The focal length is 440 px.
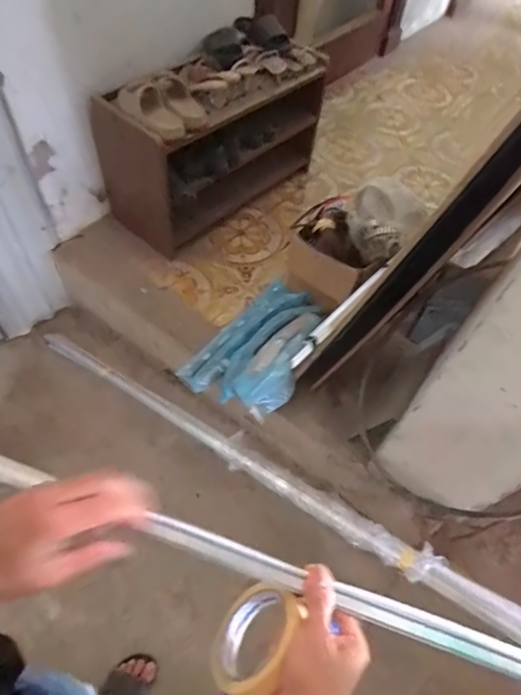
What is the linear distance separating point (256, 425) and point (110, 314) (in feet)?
2.246

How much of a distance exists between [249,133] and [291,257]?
418 mm

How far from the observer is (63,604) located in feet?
3.861

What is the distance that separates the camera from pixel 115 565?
1.202 meters

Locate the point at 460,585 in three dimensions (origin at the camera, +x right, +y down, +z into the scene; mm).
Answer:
(432, 515, 958)

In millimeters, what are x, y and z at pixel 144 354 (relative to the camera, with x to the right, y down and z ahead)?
(-436, 26, 1661)

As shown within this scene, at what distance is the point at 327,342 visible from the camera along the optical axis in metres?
1.021

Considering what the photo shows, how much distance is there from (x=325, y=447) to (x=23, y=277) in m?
1.167

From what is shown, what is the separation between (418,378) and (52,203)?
1.267m

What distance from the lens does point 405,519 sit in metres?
1.233

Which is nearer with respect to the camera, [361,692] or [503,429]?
[503,429]

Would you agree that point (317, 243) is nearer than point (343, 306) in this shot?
No

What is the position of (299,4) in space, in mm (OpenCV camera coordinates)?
(179, -1594, 2059)

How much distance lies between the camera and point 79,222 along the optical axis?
5.182 ft

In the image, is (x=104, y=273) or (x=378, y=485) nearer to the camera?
(x=378, y=485)

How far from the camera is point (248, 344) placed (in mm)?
1345

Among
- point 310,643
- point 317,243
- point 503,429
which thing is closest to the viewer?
point 310,643

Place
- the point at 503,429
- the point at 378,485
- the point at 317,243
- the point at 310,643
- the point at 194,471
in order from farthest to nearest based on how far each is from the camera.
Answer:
the point at 194,471 → the point at 317,243 → the point at 378,485 → the point at 503,429 → the point at 310,643

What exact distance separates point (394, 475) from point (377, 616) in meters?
0.692

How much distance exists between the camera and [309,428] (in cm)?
134.0

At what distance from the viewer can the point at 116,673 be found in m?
1.113

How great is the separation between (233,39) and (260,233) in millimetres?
701

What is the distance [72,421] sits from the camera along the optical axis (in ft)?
4.865
